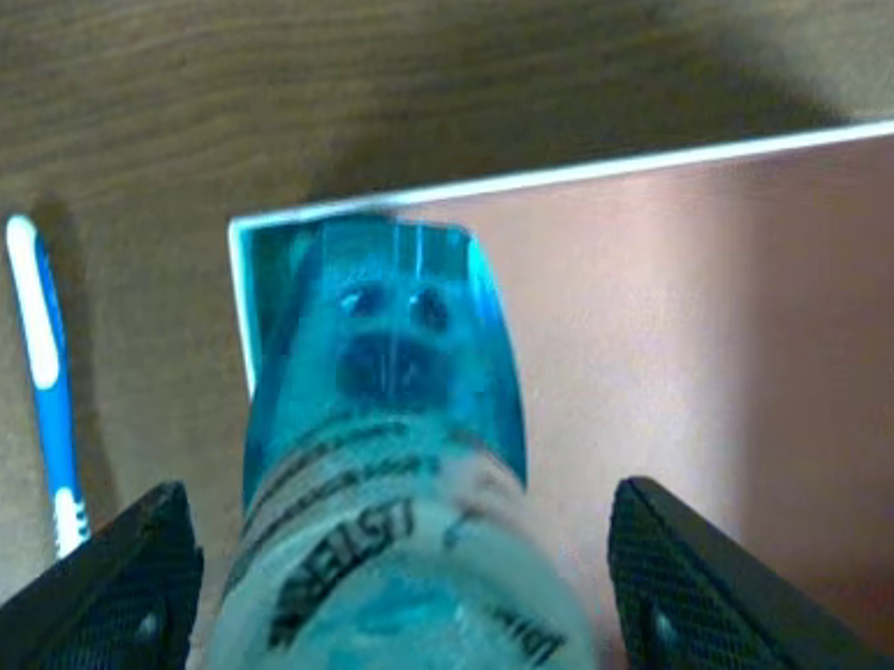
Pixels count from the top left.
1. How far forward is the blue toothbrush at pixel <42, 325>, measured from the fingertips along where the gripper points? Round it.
4 inches
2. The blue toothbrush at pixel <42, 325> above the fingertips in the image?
yes
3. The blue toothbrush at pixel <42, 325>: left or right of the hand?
left
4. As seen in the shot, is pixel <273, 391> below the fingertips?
no
